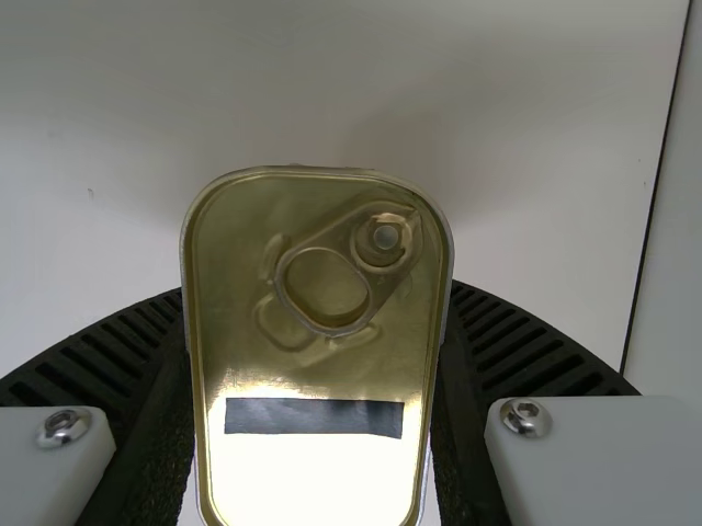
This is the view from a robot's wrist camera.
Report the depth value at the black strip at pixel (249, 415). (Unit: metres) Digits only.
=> 0.092
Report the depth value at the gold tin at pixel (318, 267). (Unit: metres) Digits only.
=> 0.087
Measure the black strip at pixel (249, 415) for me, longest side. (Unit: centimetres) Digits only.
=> 3.8
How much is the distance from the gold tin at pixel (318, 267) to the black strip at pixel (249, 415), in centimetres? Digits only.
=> 3.6
